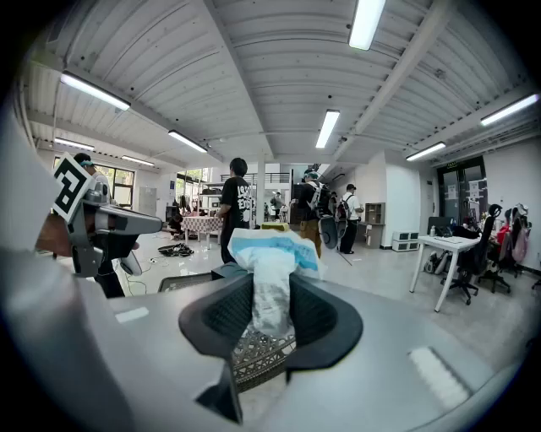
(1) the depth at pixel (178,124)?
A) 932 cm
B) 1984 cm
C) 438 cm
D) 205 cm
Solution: D)
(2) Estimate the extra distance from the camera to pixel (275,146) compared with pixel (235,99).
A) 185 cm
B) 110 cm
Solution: A)
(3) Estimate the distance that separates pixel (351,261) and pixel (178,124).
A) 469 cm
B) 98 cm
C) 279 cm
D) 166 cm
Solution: A)
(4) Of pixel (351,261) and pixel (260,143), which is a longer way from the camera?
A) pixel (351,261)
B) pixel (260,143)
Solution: B)
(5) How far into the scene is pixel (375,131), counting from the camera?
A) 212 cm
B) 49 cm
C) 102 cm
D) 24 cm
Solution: A)
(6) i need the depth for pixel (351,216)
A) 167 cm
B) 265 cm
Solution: B)
